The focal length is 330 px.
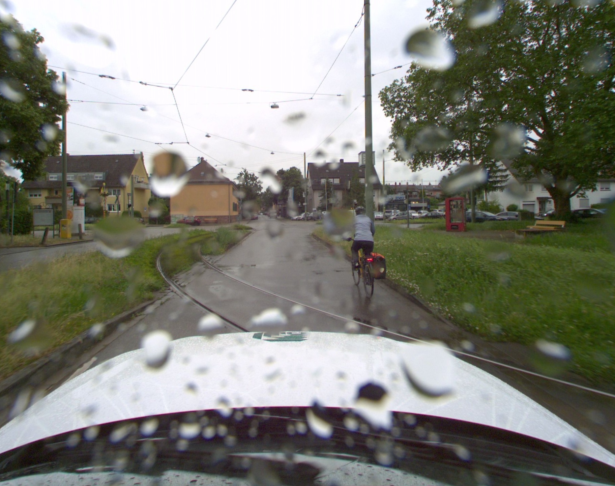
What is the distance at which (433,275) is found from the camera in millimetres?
6385

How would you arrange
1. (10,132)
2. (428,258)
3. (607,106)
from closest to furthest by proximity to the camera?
1. (428,258)
2. (10,132)
3. (607,106)

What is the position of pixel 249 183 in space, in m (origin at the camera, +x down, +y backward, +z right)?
(-14.44, -77.81, -14.46)

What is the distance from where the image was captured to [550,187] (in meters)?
24.8

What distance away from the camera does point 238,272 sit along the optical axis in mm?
8584

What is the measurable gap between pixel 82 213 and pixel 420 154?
26.0 meters

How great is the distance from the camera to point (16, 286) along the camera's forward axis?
4745mm

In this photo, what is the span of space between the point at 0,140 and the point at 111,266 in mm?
16655

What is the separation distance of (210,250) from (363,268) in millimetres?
7863

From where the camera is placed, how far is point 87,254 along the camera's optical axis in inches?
365

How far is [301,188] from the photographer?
7063cm

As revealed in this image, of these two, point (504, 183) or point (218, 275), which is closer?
point (218, 275)

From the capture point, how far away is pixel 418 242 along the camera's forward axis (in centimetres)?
1131

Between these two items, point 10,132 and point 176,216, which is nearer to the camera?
point 10,132

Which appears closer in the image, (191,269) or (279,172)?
(191,269)

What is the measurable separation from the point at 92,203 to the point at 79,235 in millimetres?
38884

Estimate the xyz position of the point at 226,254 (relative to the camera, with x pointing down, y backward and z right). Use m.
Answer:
(0.43, -12.09, -3.08)

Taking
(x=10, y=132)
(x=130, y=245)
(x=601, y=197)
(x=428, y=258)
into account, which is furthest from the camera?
(x=601, y=197)

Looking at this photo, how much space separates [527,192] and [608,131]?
177ft

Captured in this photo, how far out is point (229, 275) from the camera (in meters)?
8.37

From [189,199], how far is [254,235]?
3467cm

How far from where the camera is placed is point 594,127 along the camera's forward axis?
1865 cm

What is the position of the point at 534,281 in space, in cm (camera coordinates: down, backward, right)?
(56, -570, 356)
